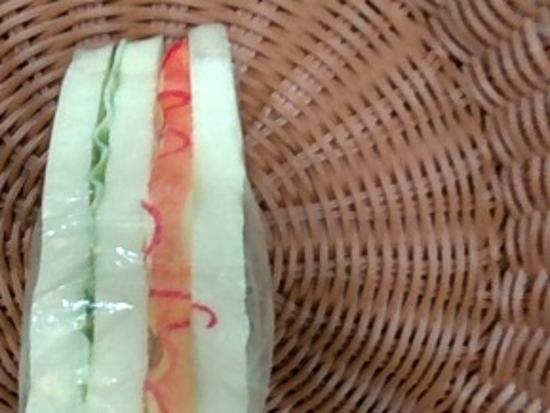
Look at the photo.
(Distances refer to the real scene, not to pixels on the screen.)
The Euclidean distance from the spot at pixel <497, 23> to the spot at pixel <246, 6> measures 7.3 centimeters.
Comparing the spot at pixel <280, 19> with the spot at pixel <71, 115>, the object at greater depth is the spot at pixel <280, 19>.
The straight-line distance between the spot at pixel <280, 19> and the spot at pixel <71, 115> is 7.5 centimeters.
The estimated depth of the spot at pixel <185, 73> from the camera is 18.9 centimeters.
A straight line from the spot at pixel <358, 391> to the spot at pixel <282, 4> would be 12.8 centimeters long.
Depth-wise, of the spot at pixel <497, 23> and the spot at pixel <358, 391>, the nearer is the spot at pixel <497, 23>.
